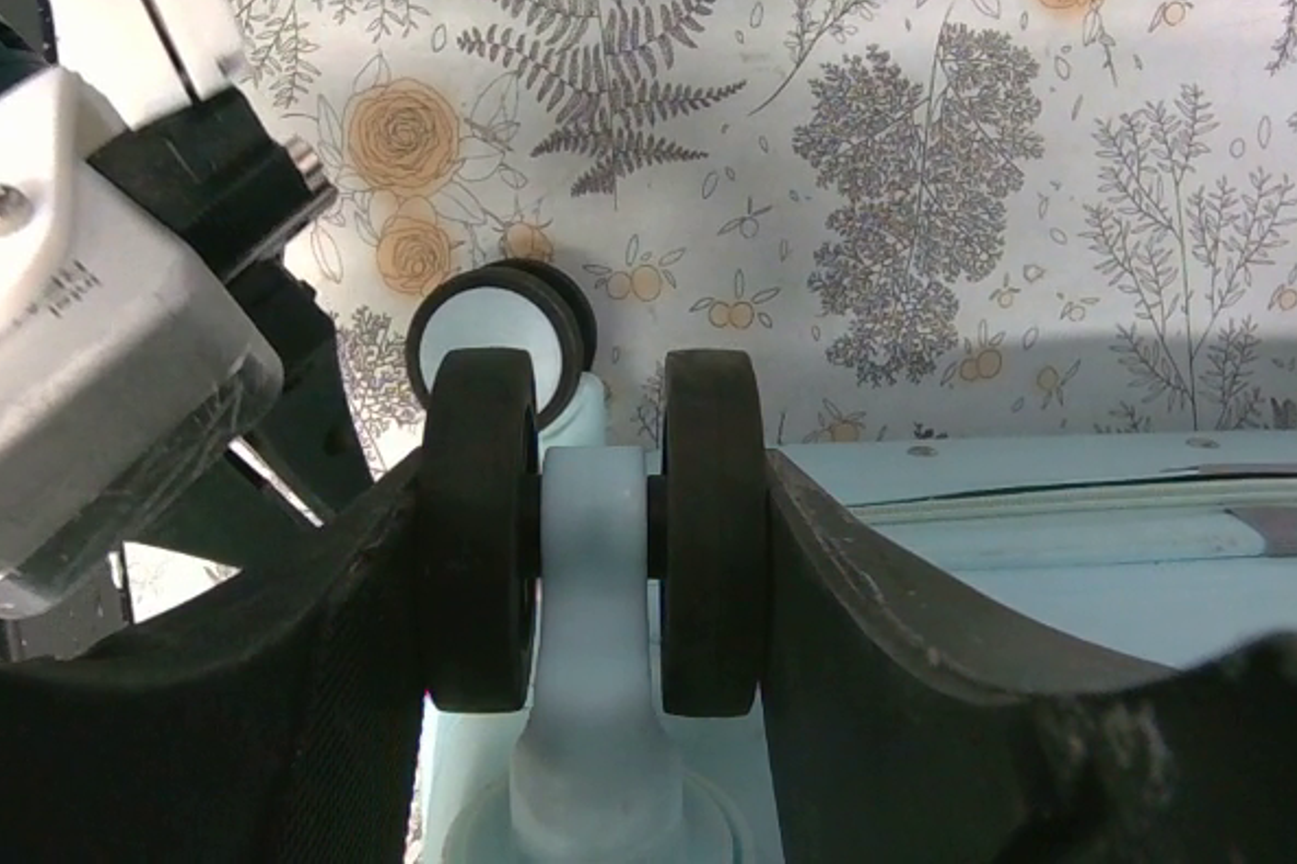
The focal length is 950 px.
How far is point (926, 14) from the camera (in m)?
0.330
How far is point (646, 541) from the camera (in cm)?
13.6
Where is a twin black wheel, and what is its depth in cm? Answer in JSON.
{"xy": [482, 526], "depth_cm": 12.6}
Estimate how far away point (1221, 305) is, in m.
0.355
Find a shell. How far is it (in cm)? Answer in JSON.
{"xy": [1155, 558], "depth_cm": 21.6}
